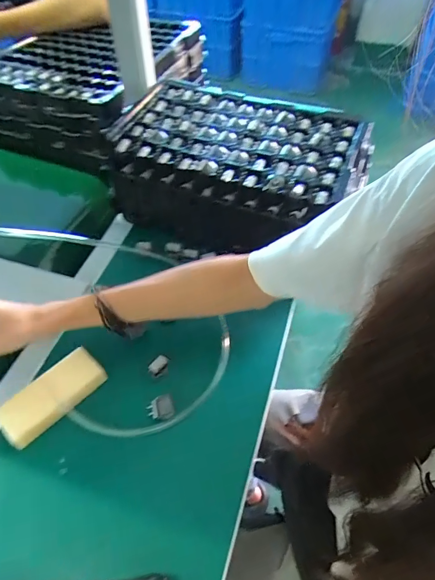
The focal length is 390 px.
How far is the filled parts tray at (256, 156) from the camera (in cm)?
60.7
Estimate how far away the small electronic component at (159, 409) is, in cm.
46.4
